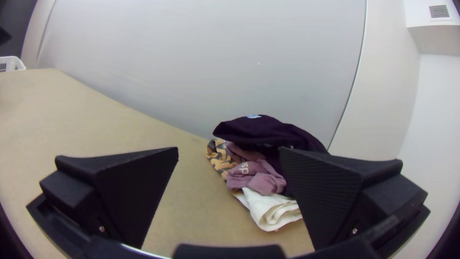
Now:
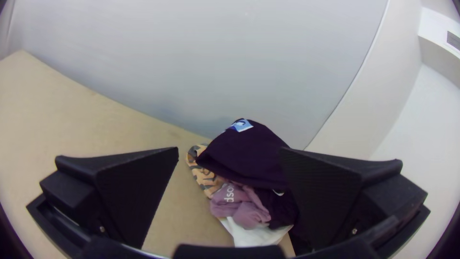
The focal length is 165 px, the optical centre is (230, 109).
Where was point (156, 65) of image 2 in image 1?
[180, 85]
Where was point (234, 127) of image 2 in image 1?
[246, 116]
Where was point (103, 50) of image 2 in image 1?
[134, 73]
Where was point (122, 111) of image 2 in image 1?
[150, 121]
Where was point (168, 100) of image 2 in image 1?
[190, 114]
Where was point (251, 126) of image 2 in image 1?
[262, 116]
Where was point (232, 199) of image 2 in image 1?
[247, 170]
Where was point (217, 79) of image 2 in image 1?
[231, 94]
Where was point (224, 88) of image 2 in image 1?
[237, 101]
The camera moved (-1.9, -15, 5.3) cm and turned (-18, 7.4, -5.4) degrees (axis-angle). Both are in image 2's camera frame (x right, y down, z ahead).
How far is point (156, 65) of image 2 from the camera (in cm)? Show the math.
In image 1: (180, 85)
Lens distortion: too large to triangulate
Depth: about 44.0 cm
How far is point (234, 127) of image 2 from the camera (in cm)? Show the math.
In image 1: (246, 116)
Lens distortion: small
Without the rotation = (246, 116) rotated by (18, -7.4, 5.4) degrees = (226, 64)
Parallax in y = 64 - 127 = -63 px
Pixels from centre = 64 - 109 = -45 px
Depth = (focal length * move down - pixels from centre * move ahead) / parallax = (165 * (-15) - (-45) * 5.3) / (-63) = (-2475 - (-238.5)) / (-63) = -2236.5 / (-63) = 35.5 cm
